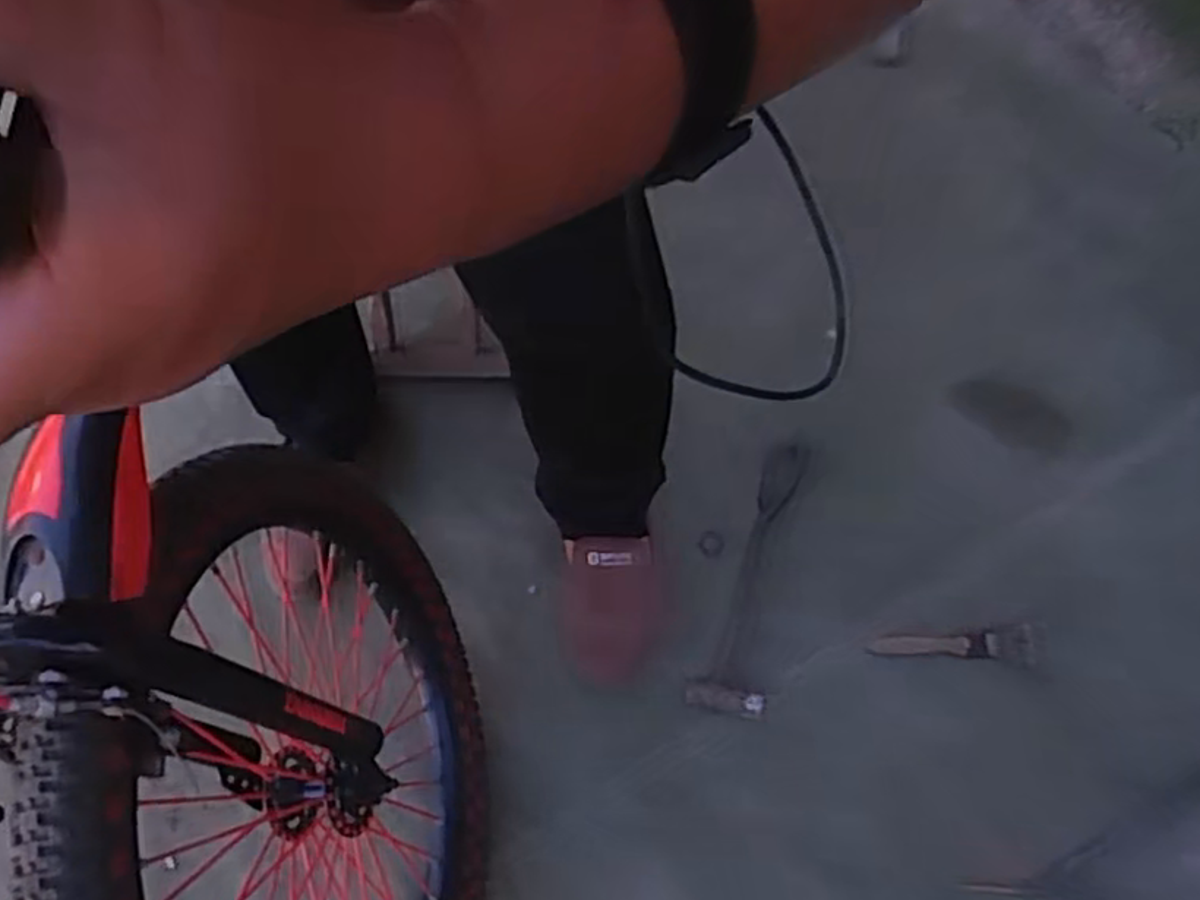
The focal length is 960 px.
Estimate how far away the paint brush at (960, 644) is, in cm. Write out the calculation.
Edge pixels: (867, 643), (1035, 643)
Actual size parallel to the image plane ≈ 15.6 cm
Size in pixels = 1035 - 867 = 168 px
Distance from the camera = focal length * actual size / size in pixels = 960 * 15.6 / 168 = 89.1 cm
